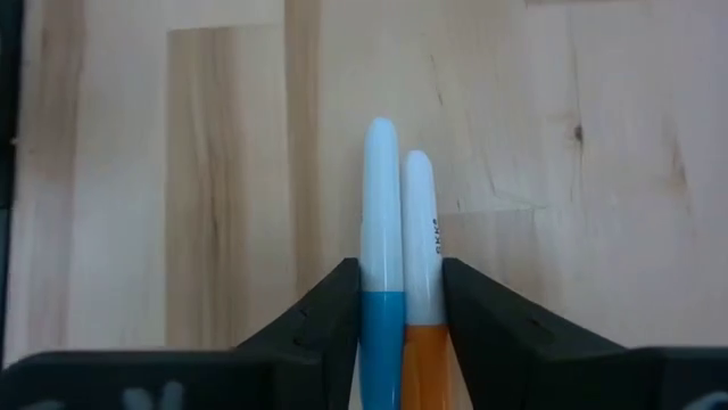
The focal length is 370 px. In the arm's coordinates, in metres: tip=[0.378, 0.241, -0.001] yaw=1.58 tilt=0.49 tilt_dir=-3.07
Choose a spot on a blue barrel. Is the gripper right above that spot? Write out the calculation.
Blue barrel: at (381, 216)
Going straight down, the gripper lands at: (401, 270)
Error right in the image ≈ -0.006 m
Error up in the image ≈ 0.015 m
Image right, in the arm's axes = (cos(yaw), sin(yaw)) = (cos(1.58), sin(1.58)) = (-0.009, 1.000)
Image up, in the arm's axes = (-sin(yaw), cos(yaw)) = (-1.000, -0.009)
Move = error right × image right + error up × image up = -0.006 × (-0.009, 1.000) + 0.015 × (-1.000, -0.009) = (-0.015, -0.006) m
Goal = tip + move = (0.378, 0.241) + (-0.015, -0.006) = (0.363, 0.235) m
Distance to move = √((-0.015)² + (-0.006)²) = 0.016 m
Lined up (within 0.02 m)? 0.016 < 0.02, so yes
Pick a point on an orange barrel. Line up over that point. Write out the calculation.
Orange barrel: at (420, 228)
Going straight down, the gripper lands at: (401, 270)
Error right in the image ≈ 0.005 m
Error up in the image ≈ 0.012 m
Image right, in the arm's axes = (cos(yaw), sin(yaw)) = (cos(1.58), sin(1.58)) = (-0.009, 1.000)
Image up, in the arm's axes = (-sin(yaw), cos(yaw)) = (-1.000, -0.009)
Move = error right × image right + error up × image up = 0.005 × (-0.009, 1.000) + 0.012 × (-1.000, -0.009) = (-0.012, 0.005) m
Goal = tip + move = (0.378, 0.241) + (-0.012, 0.005) = (0.366, 0.246) m
Distance to move = √((-0.012)² + 0.005²) = 0.013 m
Already lined up (within 0.02 m)? 0.013 < 0.02, so yes
